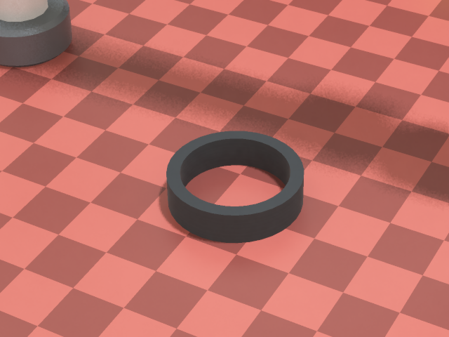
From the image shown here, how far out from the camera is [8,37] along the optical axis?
952 millimetres

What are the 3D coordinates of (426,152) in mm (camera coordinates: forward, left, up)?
(873, -148, 12)

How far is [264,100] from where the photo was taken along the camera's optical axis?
3.050 feet

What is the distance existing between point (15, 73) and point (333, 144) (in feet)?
0.885

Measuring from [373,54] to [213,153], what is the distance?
0.199m

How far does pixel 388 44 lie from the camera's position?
99.2 centimetres

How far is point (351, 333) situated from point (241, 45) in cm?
33.9

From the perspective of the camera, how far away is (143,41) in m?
1.002

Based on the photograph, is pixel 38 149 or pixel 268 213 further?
pixel 38 149

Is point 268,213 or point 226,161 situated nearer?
point 268,213

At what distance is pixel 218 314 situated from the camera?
2.443 ft

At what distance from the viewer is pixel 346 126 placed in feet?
2.957

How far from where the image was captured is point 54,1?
988mm

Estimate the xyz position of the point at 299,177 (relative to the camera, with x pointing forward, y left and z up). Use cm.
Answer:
(81.3, -5.1, -0.6)

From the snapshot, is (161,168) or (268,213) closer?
(268,213)

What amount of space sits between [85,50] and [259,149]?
21.6 centimetres

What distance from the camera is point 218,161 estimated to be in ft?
2.822

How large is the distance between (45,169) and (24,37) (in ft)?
0.461

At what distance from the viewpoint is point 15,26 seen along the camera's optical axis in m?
0.957

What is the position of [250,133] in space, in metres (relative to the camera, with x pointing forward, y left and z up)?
(0.855, -0.018, 0.025)

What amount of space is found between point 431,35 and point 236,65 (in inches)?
6.65
